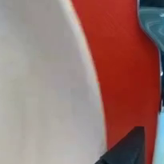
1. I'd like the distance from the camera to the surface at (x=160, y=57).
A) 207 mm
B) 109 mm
B) 109 mm
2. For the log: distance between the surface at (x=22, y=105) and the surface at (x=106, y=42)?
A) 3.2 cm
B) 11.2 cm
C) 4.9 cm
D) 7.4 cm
C) 4.9 cm
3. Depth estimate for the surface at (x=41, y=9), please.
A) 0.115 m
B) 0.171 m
A) 0.115 m
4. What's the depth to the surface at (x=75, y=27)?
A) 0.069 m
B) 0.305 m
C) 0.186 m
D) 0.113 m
D) 0.113 m
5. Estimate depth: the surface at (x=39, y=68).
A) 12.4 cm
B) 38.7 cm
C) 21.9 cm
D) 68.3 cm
A) 12.4 cm
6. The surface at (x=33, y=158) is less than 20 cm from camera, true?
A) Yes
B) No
A) Yes
